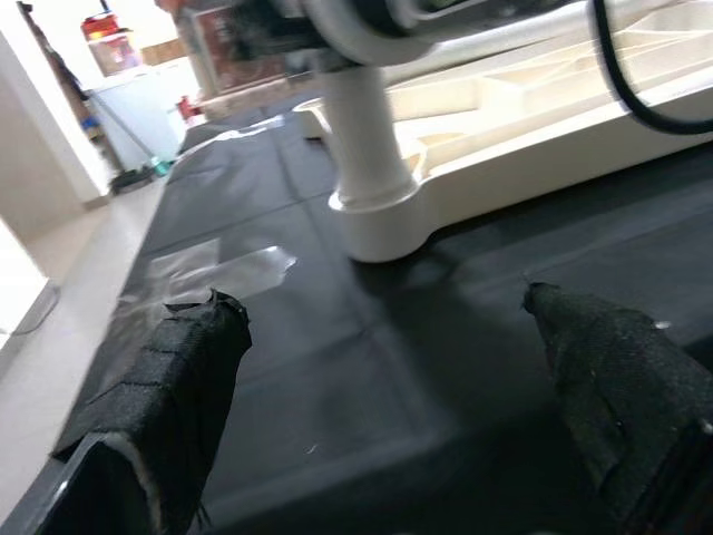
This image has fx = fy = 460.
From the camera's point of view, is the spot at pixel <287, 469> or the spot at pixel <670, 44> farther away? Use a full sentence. Of the two, the spot at pixel <670, 44> and the spot at pixel <287, 469>, the farther is the spot at pixel <670, 44>.
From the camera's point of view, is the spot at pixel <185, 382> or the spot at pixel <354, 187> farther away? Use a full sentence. Of the two, the spot at pixel <354, 187> and the spot at pixel <185, 382>, the farther is the spot at pixel <354, 187>.
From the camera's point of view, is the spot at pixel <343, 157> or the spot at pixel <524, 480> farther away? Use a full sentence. Of the two, the spot at pixel <524, 480> and the spot at pixel <343, 157>, the farther is the spot at pixel <343, 157>.
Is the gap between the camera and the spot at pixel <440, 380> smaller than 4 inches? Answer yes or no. No
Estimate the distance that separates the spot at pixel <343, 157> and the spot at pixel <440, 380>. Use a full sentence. The vector from the spot at pixel <343, 157> to the spot at pixel <440, 380> has a length of 5.2 inches.
